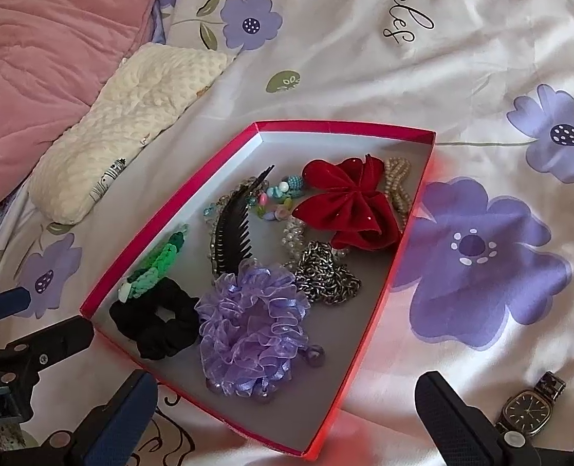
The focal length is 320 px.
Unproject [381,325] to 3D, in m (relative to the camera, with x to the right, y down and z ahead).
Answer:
(0.059, 0.056, 0.183)

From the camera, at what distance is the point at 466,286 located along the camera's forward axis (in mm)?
185

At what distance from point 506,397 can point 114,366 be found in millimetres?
269

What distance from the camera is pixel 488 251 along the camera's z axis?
19.9 cm

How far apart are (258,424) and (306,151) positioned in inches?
10.70

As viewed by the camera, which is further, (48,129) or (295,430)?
(48,129)

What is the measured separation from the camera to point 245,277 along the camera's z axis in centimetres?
19.3

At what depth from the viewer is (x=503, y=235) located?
205 millimetres

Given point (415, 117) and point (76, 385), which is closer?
point (76, 385)

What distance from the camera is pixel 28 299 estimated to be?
188 mm

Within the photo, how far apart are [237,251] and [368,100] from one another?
258 mm

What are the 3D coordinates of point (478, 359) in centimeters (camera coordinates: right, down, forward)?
(11.8, 7.2, 15.6)

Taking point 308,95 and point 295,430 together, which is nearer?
point 295,430

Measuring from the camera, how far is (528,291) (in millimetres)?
167

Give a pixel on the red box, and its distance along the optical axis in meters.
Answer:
(372, 268), 0.203 meters

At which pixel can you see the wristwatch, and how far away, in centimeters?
(529, 410), 11.9 centimeters

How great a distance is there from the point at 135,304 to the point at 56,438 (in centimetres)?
17.1

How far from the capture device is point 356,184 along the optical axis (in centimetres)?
25.1

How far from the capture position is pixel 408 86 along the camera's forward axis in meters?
0.347
